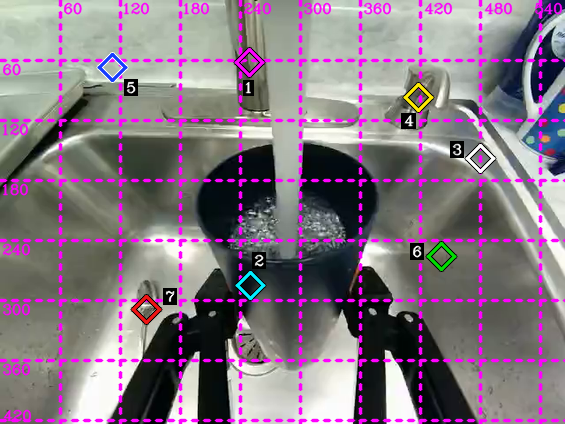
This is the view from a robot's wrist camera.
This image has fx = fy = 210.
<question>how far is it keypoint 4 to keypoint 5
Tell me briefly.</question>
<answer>Roughly 0.432 metres.</answer>
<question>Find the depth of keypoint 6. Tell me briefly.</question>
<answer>Somewhere near 0.291 metres.</answer>
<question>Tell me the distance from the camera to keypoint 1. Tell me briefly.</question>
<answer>0.212 metres or so.</answer>
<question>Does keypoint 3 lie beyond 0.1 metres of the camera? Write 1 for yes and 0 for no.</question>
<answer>1</answer>
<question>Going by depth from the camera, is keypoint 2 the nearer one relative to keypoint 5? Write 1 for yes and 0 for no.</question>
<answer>1</answer>
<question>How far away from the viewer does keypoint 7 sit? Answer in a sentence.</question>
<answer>I'd say 0.346 metres.</answer>
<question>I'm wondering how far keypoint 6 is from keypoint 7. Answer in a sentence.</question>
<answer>It comes to 0.462 metres.</answer>
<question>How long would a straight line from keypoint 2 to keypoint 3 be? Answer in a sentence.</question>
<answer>I get 0.309 metres.</answer>
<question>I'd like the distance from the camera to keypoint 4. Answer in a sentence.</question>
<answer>I'd say 0.245 metres.</answer>
